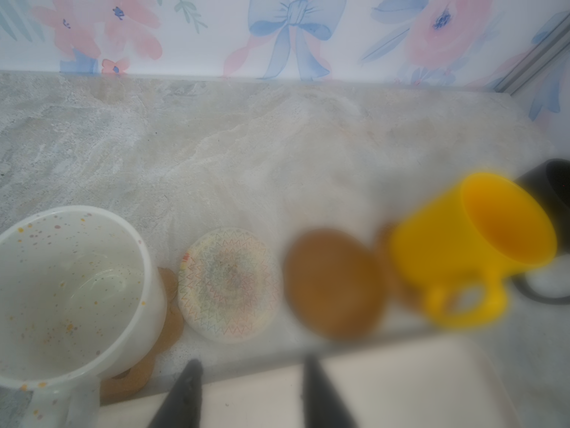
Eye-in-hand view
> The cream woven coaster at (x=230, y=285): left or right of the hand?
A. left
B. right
A
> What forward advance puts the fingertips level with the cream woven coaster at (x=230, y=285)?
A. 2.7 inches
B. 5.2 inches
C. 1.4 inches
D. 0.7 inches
B
